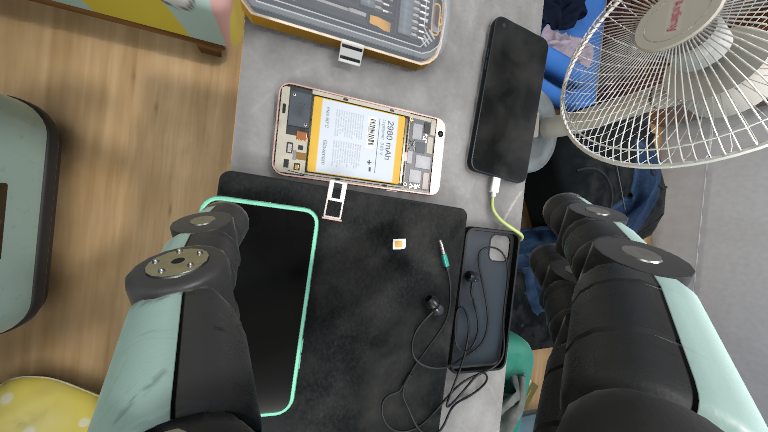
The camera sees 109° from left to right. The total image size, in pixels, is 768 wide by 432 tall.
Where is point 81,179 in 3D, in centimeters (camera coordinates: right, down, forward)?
(-72.6, -8.8, 66.1)

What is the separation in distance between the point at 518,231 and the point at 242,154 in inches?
10.87

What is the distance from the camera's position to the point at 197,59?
0.729 m

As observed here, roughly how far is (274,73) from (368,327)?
0.225 metres

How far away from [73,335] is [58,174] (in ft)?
1.267

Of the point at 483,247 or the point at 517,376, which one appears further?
the point at 517,376

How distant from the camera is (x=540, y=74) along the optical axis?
0.998 feet

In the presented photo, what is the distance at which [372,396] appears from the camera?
0.787 feet

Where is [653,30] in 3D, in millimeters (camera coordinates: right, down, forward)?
(397, -274, 406)

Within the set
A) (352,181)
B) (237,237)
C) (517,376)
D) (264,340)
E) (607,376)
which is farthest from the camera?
(517,376)

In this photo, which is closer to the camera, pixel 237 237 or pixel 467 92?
pixel 237 237

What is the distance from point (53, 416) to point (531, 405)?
1.505 meters

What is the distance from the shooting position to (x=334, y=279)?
0.225m

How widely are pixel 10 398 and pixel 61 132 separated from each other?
586 mm

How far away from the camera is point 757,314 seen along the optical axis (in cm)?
106.6

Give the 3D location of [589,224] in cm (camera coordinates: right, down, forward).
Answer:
(7.9, 0.3, 10.5)

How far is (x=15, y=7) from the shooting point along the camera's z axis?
2.011ft

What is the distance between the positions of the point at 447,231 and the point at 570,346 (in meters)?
0.199

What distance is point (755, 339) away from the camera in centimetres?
106.4

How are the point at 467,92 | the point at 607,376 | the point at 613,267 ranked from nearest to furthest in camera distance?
the point at 607,376 → the point at 613,267 → the point at 467,92

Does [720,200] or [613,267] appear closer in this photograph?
[613,267]

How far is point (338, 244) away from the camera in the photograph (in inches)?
8.86

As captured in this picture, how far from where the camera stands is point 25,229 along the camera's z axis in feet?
1.782
